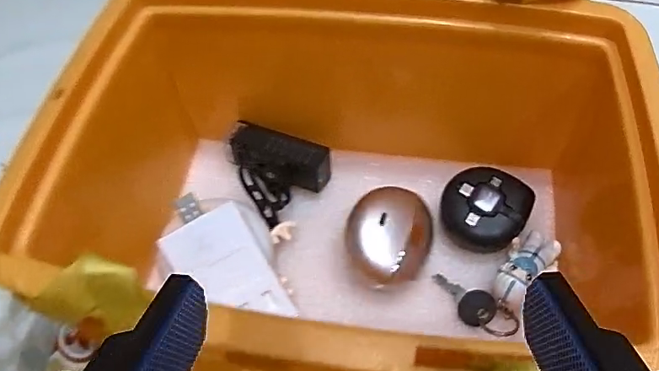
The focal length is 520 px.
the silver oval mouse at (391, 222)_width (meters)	0.050
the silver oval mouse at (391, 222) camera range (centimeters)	29.5
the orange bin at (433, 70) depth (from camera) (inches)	11.3
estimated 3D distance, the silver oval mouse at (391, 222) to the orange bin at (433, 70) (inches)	3.5
